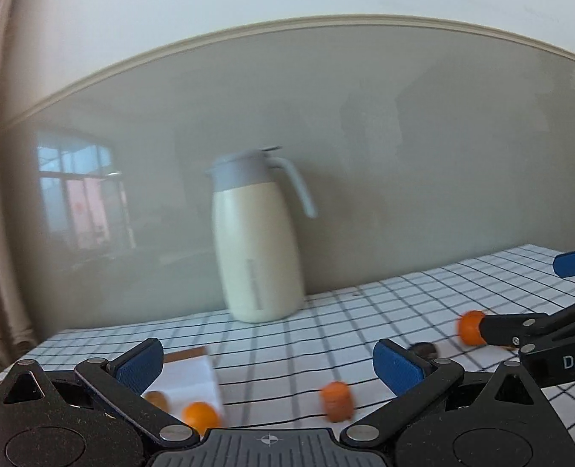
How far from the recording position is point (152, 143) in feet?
1.89

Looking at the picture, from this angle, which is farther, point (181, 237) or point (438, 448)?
point (181, 237)

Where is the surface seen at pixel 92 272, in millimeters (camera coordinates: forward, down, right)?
(587, 75, -417)

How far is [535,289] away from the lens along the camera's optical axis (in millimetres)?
383

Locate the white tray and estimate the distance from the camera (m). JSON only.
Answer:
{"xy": [195, 375], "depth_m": 0.314}

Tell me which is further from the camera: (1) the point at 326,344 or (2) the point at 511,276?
(2) the point at 511,276

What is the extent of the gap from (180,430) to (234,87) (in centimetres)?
62.1

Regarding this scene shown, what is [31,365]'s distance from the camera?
0.226 feet

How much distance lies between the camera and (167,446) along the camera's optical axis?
0.05 m

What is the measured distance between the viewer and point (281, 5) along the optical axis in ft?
1.87

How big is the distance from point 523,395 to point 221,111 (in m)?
0.62

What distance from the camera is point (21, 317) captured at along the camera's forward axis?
1.717 feet

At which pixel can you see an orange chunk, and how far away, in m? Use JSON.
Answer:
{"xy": [337, 401], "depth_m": 0.231}

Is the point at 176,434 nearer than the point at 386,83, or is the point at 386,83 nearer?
the point at 176,434

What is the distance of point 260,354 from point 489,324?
0.29 m

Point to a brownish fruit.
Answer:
(155, 397)

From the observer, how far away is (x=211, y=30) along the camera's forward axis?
0.57m

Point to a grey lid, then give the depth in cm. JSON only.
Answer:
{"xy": [242, 171], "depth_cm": 47.9}

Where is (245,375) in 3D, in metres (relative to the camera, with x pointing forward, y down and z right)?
(0.334, 0.161, -0.046)

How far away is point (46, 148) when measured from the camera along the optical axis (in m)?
0.56

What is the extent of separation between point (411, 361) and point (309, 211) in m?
0.41
